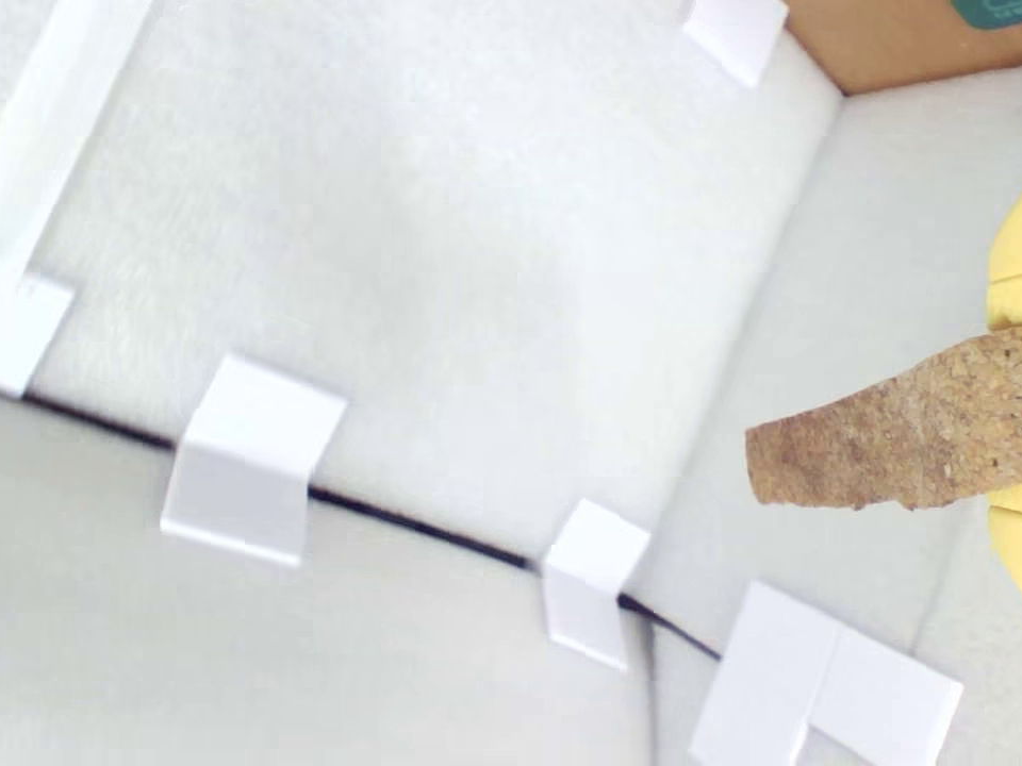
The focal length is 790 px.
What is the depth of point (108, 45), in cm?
37.7
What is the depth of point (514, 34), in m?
0.490
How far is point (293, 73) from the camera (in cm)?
43.0
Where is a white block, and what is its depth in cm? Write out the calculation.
Location: (266, 418)
Opposite edges: (226, 547), (278, 372)
Span in pixels = sqrt((278 - 226)^2 + (547 - 372)^2) = 183 px
Actual span ≈ 10.3 cm
Depth = focal length * actual span / span in pixels = 790 * 10.3 / 183 = 44.5 cm
